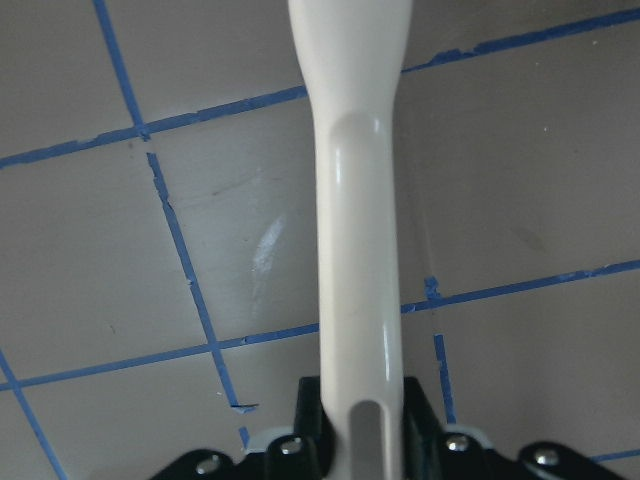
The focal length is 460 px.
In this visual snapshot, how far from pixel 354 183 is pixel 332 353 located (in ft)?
0.17

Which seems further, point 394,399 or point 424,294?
point 424,294

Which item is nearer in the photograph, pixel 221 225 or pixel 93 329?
pixel 221 225

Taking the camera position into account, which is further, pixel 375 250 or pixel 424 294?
pixel 424 294

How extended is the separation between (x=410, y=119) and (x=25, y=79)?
0.35 m

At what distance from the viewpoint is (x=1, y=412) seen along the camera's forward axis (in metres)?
0.54

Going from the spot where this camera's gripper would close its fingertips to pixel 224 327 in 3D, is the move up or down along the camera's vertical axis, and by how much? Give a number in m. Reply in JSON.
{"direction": "down", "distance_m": 0.035}

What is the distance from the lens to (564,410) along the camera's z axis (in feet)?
1.74

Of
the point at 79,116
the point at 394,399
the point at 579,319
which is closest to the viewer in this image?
the point at 394,399

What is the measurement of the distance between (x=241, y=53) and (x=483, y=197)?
0.859ft

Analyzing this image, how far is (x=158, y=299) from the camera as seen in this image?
49.0cm

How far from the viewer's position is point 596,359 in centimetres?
50.7

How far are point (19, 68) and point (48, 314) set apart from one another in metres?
0.25

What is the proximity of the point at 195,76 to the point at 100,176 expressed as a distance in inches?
5.33

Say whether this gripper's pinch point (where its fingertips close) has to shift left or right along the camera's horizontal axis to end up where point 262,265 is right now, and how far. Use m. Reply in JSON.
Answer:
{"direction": "left", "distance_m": 0.074}

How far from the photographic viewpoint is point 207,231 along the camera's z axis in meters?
0.47

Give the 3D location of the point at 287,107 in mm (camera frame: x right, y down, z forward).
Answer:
(-32, -123, 425)

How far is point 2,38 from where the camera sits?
0.41 meters

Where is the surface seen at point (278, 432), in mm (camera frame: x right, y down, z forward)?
(-52, 224, 544)

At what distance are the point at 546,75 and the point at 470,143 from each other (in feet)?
0.28

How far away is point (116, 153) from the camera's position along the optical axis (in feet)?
1.45

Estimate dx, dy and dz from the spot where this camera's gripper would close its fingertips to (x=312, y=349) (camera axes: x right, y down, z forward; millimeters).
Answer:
(-24, 60, 347)

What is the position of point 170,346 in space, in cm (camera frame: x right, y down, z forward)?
(-16.7, 11.5, 50.8)

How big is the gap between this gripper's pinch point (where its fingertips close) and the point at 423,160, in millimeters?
320

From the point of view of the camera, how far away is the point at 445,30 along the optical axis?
1.319 feet

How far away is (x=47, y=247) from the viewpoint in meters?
0.47

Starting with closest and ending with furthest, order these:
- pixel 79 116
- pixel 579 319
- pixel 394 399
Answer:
1. pixel 394 399
2. pixel 79 116
3. pixel 579 319
